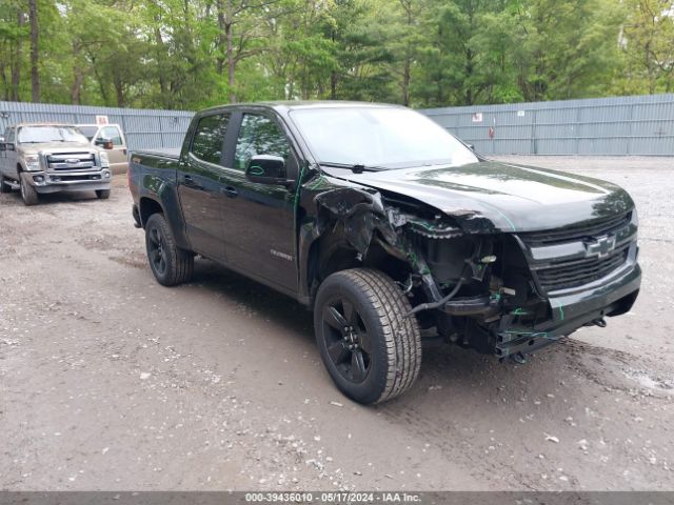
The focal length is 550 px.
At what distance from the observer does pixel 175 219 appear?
5.69m

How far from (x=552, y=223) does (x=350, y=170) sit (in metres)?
1.43

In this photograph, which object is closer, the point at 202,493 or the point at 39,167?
the point at 202,493

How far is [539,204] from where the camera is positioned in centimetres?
302

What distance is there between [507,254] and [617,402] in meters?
1.37

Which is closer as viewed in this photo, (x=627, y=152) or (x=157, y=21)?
(x=627, y=152)

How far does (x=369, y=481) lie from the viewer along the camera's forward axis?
9.09 ft

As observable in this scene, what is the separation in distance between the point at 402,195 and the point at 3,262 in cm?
650

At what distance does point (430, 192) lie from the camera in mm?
3174

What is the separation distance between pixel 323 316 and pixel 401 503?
4.36 feet

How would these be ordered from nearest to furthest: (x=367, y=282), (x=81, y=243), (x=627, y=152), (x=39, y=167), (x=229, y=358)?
(x=367, y=282), (x=229, y=358), (x=81, y=243), (x=39, y=167), (x=627, y=152)

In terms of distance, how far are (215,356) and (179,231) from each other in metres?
1.85

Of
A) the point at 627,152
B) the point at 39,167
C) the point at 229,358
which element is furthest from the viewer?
the point at 627,152

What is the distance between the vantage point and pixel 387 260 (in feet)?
11.7

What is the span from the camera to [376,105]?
494 centimetres

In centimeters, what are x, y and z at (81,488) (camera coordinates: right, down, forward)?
(-127, 118, 275)

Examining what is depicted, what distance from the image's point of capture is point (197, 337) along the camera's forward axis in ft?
15.3

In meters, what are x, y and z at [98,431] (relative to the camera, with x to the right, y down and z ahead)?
(-1.40, 1.05, 3.24)

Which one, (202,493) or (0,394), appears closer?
(202,493)

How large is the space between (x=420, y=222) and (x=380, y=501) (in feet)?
4.67

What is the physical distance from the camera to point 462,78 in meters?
35.3

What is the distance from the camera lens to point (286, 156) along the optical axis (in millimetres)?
4082

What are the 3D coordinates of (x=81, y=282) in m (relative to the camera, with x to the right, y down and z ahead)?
(-2.96, 0.35, 6.42)
